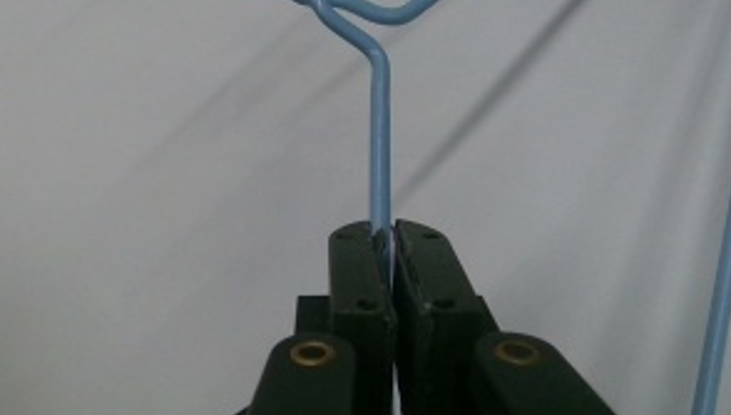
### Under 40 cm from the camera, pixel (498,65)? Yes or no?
yes

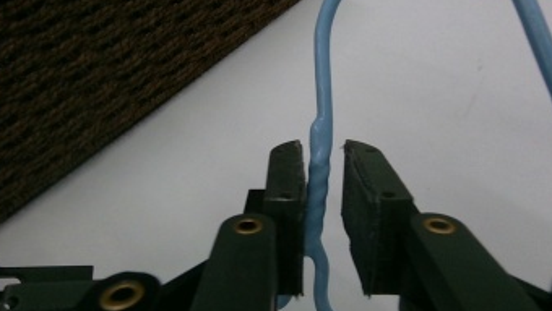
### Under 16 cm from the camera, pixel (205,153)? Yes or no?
no

